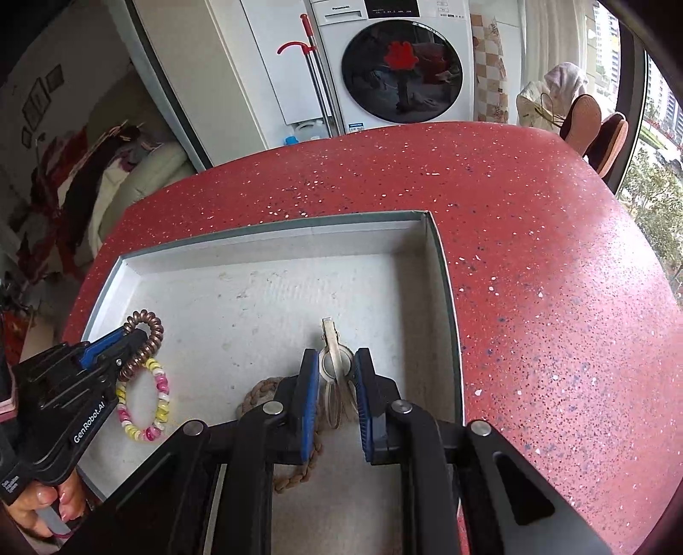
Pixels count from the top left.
> Could you tell me how far apart the spot at pixel (483, 337) and the spot at pixel (424, 298) really are? [centimeters] Round it.
4
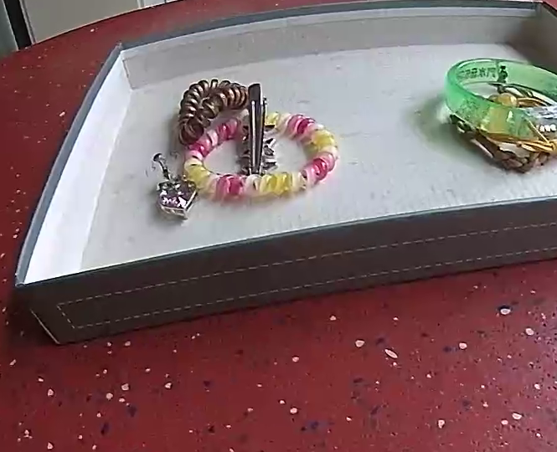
> Could you tell me how far apart the spot at pixel (71, 74) and the spot at pixel (125, 106) really are? [centimeters] Round it.
12
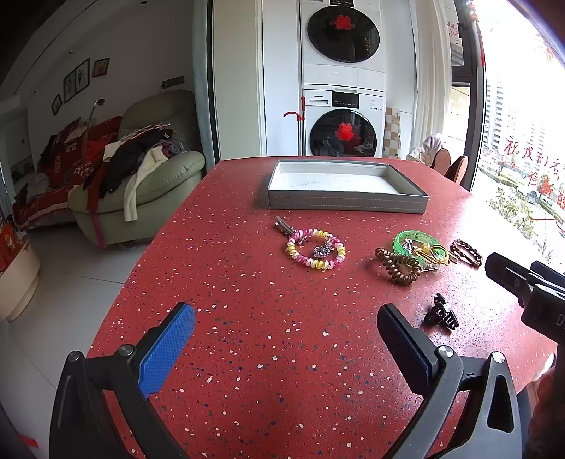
> Could you tell me how far apart the spot at pixel (173, 249) and the spot at pixel (186, 159) really are? [centimeters] Round it.
93
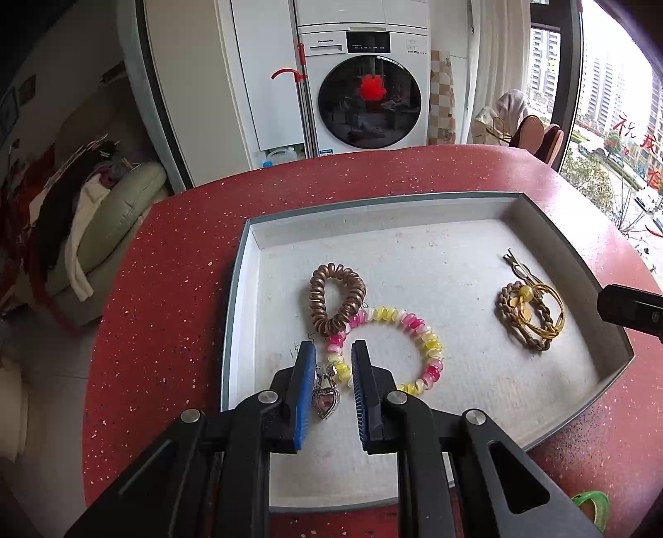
> Could you tell me how far apart the spot at pixel (422, 135) and the spot at pixel (186, 270) really are? [centimeters] Round it.
130
